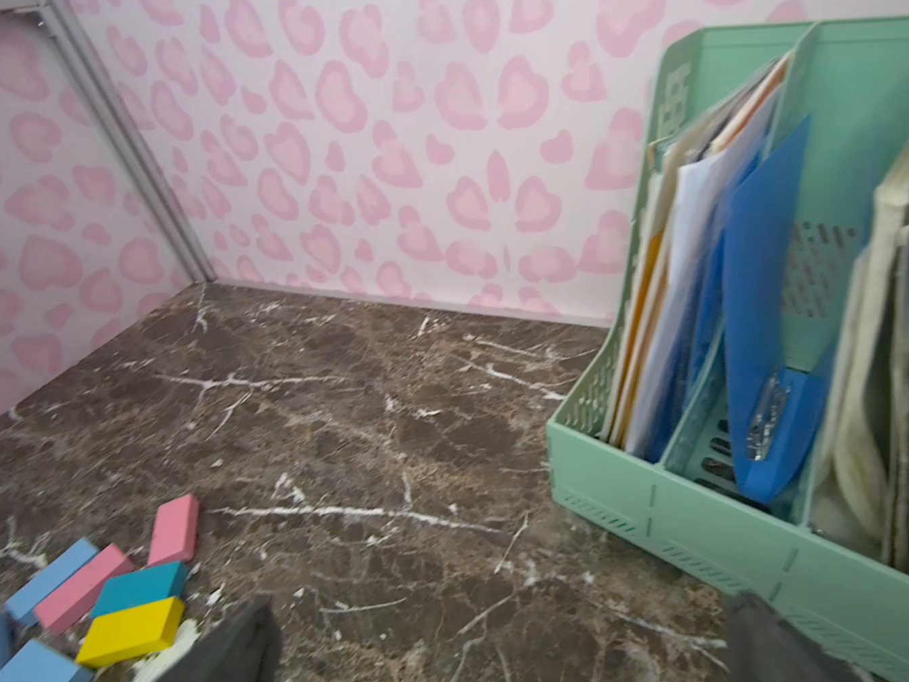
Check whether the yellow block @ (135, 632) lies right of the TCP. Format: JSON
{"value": false}
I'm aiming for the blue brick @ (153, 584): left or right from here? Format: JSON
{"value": "left"}
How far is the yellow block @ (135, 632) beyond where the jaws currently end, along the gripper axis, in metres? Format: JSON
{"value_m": 0.155}
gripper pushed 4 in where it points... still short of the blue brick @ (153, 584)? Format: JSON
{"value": true}
